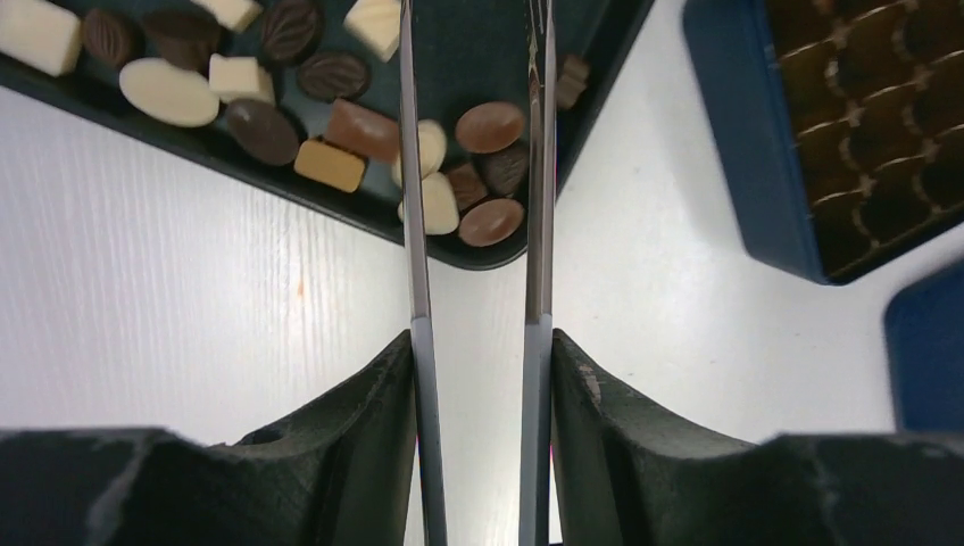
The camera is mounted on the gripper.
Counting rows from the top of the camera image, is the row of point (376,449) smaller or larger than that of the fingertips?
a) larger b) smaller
a)
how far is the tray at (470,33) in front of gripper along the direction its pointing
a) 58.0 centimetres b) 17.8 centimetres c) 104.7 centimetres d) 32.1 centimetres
b)
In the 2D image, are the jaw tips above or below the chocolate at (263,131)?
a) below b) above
a)
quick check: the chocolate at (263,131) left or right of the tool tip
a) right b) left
b)
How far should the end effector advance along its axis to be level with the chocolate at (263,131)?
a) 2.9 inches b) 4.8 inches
b)
